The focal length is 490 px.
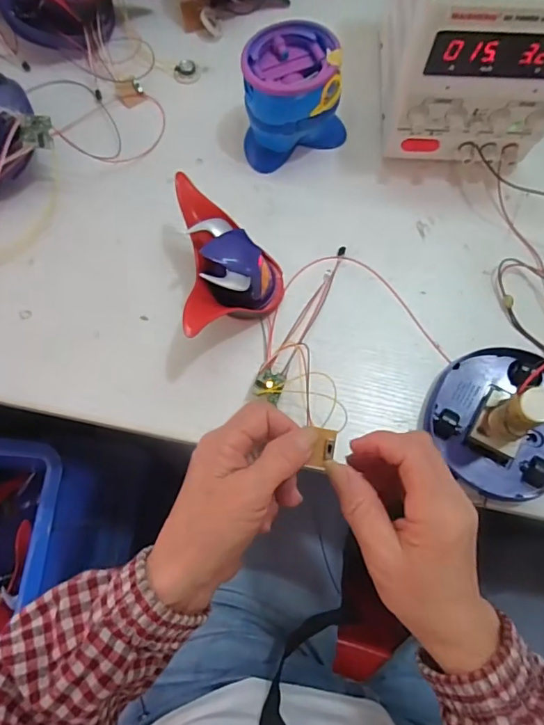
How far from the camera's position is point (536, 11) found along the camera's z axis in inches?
12.32

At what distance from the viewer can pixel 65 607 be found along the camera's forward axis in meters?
0.281

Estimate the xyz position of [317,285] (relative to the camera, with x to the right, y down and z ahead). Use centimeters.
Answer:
(3.9, -6.6, 41.7)

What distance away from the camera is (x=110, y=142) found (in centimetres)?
44.6

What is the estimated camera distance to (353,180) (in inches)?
17.67

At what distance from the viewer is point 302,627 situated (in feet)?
1.559

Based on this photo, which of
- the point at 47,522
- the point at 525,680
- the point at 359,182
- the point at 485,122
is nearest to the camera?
the point at 525,680

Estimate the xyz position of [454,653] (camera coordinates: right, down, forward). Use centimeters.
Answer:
(9.9, 15.8, 26.5)

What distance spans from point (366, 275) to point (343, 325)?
0.051 metres

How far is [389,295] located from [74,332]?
26.4 centimetres

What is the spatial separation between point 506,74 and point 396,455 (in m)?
0.292

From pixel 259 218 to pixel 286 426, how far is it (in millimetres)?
210

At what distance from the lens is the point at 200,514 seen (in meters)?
0.275

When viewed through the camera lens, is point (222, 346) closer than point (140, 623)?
No

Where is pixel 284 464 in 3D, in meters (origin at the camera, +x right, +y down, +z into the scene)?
(0.008, 0.059, 0.285)

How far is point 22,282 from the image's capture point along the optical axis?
41.8cm

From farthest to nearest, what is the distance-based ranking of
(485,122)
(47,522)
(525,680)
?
(47,522) → (485,122) → (525,680)

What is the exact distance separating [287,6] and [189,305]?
1.213ft

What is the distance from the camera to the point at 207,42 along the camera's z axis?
0.490 m

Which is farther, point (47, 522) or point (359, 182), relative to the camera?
point (47, 522)

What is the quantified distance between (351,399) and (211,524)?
0.551 ft

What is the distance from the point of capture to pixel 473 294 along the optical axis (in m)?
0.419

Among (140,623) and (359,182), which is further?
(359,182)
